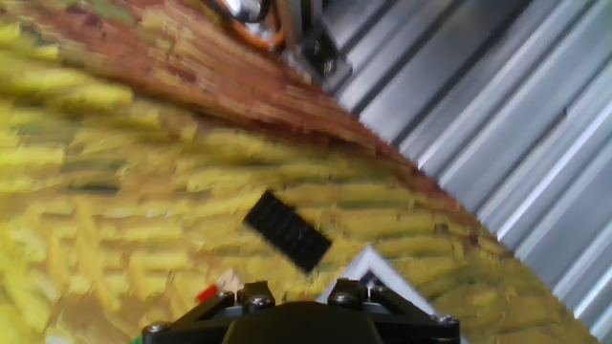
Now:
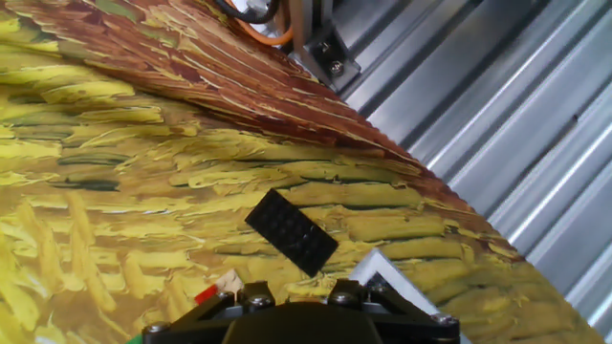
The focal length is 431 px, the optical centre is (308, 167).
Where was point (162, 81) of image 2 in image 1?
[159, 85]
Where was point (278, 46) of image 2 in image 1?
[271, 46]
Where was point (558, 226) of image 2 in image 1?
[548, 220]
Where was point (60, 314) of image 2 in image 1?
[69, 314]
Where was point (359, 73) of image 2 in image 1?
[351, 70]
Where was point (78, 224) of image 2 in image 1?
[83, 228]
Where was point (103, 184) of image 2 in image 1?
[105, 190]
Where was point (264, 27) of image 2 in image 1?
[257, 26]
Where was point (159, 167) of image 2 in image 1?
[158, 172]
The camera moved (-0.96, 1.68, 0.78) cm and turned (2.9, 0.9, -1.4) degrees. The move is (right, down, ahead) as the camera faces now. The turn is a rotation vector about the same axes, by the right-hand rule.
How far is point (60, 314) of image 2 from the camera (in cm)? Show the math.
In image 1: (69, 314)
Lens distortion: small
With the camera's turn undone = (69, 314) rotated by (-2.9, -0.9, 1.4) degrees = (52, 334)
Parallax in y = 334 - 314 = 20 px
Pixels from centre = 334 - 167 = 167 px
Depth = (focal length * move down - pixels from centre * move ahead) / parallax = (431 * 1.68 - 167 * 0.78) / 20 = (724.08 - 130.26) / 20 = 593.82 / 20 = 29.7 cm
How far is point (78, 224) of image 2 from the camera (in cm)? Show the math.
In image 1: (83, 228)
Lens distortion: small
With the camera's turn undone = (83, 228) rotated by (-2.9, -0.9, 1.4) degrees = (71, 245)
Parallax in y = 245 - 224 = 21 px
Pixels from centre = 245 - 167 = 78 px
Depth = (focal length * move down - pixels from centre * move ahead) / parallax = (431 * 1.68 - 78 * 0.78) / 21 = (724.08 - 60.84) / 21 = 663.24 / 21 = 31.6 cm
